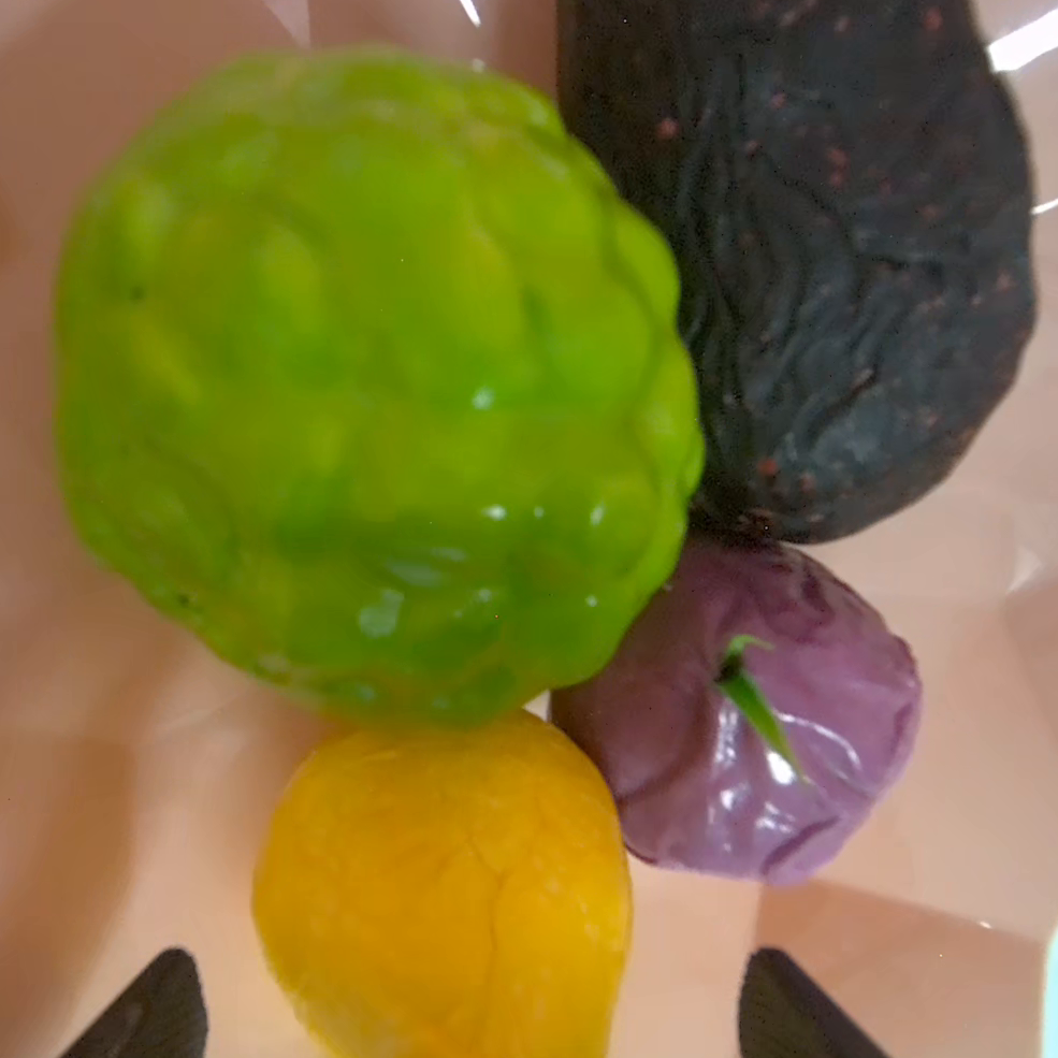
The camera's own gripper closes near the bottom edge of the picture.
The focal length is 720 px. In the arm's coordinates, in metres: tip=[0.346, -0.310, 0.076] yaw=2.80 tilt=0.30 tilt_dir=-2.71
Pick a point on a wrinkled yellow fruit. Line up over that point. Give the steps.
Wrinkled yellow fruit: pixel (446, 864)
Spot straight below the gripper: (460, 1005)
Error right in the picture ≈ -0.002 m
Error up in the picture ≈ 0.021 m
Picture right, in the arm's axes = (cos(yaw), sin(yaw)) = (cos(2.80), sin(2.80)) = (-0.942, 0.335)
Picture up, in the arm's axes = (-sin(yaw), cos(yaw)) = (-0.335, -0.942)
Move = error right × picture right + error up × picture up = -0.002 × (-0.942, 0.335) + 0.021 × (-0.335, -0.942) = (-0.005, -0.020) m
New position = tip + move = (0.346, -0.310) + (-0.005, -0.020) = (0.341, -0.330) m
Distance to move = √((-0.005)² + (-0.020)²) = 0.021 m
Lined up already (within 0.02 m)? 0.021 ≥ 0.02, so no
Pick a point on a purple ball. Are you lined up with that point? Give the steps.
Purple ball: pixel (718, 806)
Spot straight below the gripper: (460, 1005)
Error right in the picture ≈ 0.038 m
Error up in the picture ≈ 0.020 m
Picture right, in the arm's axes = (cos(yaw), sin(yaw)) = (cos(2.80), sin(2.80)) = (-0.942, 0.335)
Picture up, in the arm's axes = (-sin(yaw), cos(yaw)) = (-0.335, -0.942)
Move = error right × picture right + error up × picture up = 0.038 × (-0.942, 0.335) + 0.020 × (-0.335, -0.942) = (-0.042, -0.006) m
New position = tip + move = (0.346, -0.310) + (-0.042, -0.006) = (0.304, -0.316) m
Distance to move = √((-0.042)² + (-0.006)²) = 0.042 m
Lined up (within 0.02 m)? 0.042 ≥ 0.02, so no
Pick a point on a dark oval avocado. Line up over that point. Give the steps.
Dark oval avocado: pixel (782, 95)
Spot straight below the gripper: (460, 1005)
Error right in the picture ≈ 0.036 m
Error up in the picture ≈ 0.101 m
Picture right, in the arm's axes = (cos(yaw), sin(yaw)) = (cos(2.80), sin(2.80)) = (-0.942, 0.335)
Picture up, in the arm's axes = (-sin(yaw), cos(yaw)) = (-0.335, -0.942)
Move = error right × picture right + error up × picture up = 0.036 × (-0.942, 0.335) + 0.101 × (-0.335, -0.942) = (-0.068, -0.083) m
New position = tip + move = (0.346, -0.310) + (-0.068, -0.083) = (0.278, -0.393) m
Distance to move = √((-0.068)² + (-0.083)²) = 0.107 m
Lined up already (within 0.02 m)? 0.107 ≥ 0.02, so no
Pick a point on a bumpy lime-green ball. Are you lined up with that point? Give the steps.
Bumpy lime-green ball: pixel (381, 417)
Spot straight below the gripper: (460, 1005)
Error right in the picture ≈ -0.009 m
Error up in the picture ≈ 0.070 m
Picture right, in the arm's axes = (cos(yaw), sin(yaw)) = (cos(2.80), sin(2.80)) = (-0.942, 0.335)
Picture up, in the arm's axes = (-sin(yaw), cos(yaw)) = (-0.335, -0.942)
Move = error right × picture right + error up × picture up = -0.009 × (-0.942, 0.335) + 0.070 × (-0.335, -0.942) = (-0.015, -0.069) m
New position = tip + move = (0.346, -0.310) + (-0.015, -0.069) = (0.331, -0.379) m
Distance to move = √((-0.015)² + (-0.069)²) = 0.071 m
Lined up (within 0.02 m)? 0.071 ≥ 0.02, so no
